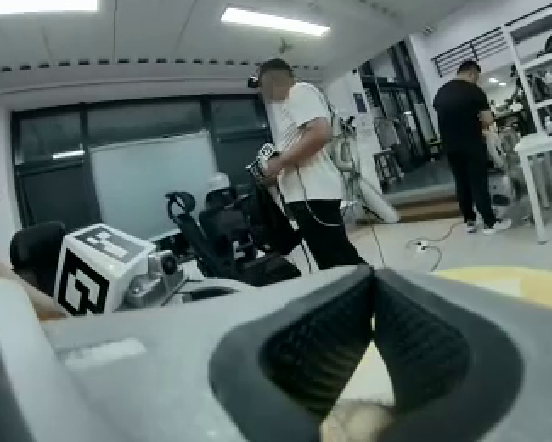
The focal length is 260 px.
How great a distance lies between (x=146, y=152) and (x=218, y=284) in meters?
3.788

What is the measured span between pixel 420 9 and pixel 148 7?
3449 mm

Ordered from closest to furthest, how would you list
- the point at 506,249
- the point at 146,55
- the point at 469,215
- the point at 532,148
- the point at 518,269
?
the point at 518,269
the point at 532,148
the point at 506,249
the point at 469,215
the point at 146,55

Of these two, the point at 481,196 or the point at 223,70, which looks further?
the point at 223,70

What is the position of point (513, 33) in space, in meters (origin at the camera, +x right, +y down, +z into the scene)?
(2.267, -1.771, 1.335)

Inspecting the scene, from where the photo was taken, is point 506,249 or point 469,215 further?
point 469,215

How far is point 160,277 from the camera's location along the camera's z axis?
0.244 meters

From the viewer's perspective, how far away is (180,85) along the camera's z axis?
3444mm

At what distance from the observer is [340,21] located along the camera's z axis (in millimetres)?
2631

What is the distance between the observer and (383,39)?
297.0 centimetres

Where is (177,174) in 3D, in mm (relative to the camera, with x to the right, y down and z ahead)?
(-1387, -591, 3709)

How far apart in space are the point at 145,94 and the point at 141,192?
128.5 centimetres

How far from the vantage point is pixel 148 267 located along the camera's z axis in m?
0.246

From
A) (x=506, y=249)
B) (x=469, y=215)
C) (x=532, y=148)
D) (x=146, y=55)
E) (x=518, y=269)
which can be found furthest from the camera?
(x=146, y=55)

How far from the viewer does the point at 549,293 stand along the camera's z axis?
0.269m

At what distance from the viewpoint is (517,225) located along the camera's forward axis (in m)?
1.701

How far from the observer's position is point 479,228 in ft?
6.716

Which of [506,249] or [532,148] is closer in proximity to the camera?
[532,148]

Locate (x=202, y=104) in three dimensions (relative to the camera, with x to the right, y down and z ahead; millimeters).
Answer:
(-1200, -1687, 3818)

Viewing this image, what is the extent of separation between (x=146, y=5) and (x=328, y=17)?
2.107 m

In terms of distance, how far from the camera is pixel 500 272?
386 mm

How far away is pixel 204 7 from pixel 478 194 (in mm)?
3310

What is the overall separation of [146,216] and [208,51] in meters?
2.275
